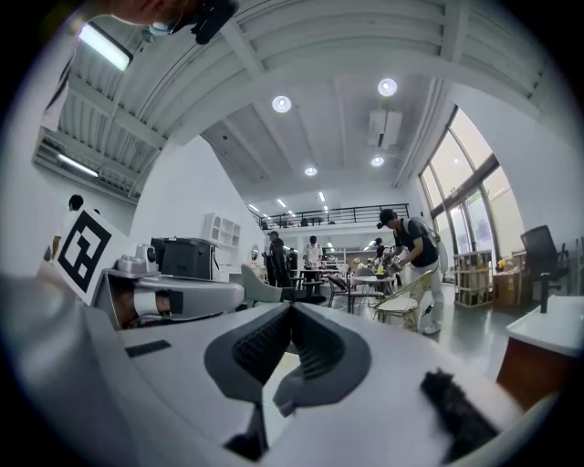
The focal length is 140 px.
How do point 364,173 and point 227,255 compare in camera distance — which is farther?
point 364,173

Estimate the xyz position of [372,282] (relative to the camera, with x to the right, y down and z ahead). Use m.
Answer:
(0.783, 0.473, 1.236)

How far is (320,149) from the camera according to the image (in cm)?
557.1

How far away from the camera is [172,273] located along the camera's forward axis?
1197mm

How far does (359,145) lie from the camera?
4.928 m

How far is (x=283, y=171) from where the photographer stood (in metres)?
7.283

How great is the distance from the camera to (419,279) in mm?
683

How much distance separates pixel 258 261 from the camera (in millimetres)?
4623

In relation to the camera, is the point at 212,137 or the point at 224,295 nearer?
the point at 224,295

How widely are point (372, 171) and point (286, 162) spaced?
14.485ft

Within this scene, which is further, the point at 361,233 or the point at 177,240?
the point at 361,233

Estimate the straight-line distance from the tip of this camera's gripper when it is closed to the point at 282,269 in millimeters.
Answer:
1362

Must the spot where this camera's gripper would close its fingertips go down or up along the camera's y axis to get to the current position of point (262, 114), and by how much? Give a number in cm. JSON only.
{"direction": "up", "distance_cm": 451.8}

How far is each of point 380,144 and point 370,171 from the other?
261.5cm

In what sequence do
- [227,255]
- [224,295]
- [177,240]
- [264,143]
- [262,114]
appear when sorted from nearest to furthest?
[224,295]
[177,240]
[227,255]
[262,114]
[264,143]

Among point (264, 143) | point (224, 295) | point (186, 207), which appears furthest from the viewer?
point (264, 143)

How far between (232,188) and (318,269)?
3.246 metres

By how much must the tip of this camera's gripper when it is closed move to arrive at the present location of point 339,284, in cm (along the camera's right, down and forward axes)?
(75.0, 75.5, 203.4)

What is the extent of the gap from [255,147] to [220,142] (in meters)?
1.621

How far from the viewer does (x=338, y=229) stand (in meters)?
5.984

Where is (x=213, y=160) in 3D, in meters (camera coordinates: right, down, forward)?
(-2.072, -1.930, 2.952)

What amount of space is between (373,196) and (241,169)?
6997mm

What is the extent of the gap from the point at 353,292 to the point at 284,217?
6.271m

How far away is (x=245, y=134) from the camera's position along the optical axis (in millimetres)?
4882

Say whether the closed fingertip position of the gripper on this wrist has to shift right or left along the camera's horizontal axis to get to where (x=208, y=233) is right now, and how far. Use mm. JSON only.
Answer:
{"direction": "left", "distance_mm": 1839}

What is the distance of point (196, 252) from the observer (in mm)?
1339

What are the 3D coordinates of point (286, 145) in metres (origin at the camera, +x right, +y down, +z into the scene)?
(-0.368, -4.125, 5.618)
